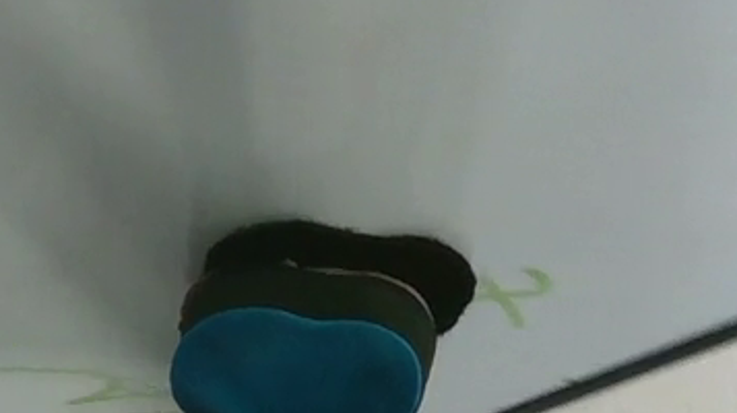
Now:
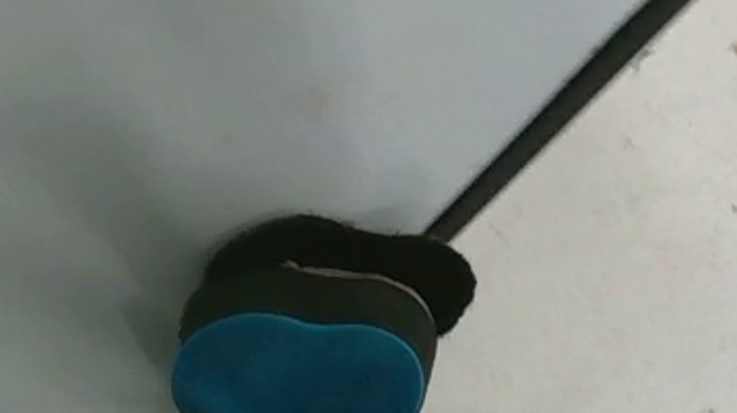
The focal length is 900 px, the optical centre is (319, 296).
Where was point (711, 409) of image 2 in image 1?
out of view
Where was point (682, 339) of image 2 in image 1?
out of view
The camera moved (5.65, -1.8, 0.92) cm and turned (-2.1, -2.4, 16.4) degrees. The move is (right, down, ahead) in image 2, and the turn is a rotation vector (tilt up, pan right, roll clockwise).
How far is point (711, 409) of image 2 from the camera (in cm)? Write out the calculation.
Same point in image 1: out of view, so can't triangulate
Depth: about 26.6 cm
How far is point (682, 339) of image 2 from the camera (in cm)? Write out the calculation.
Same point in image 1: out of view, so can't triangulate
Depth: about 25.2 cm
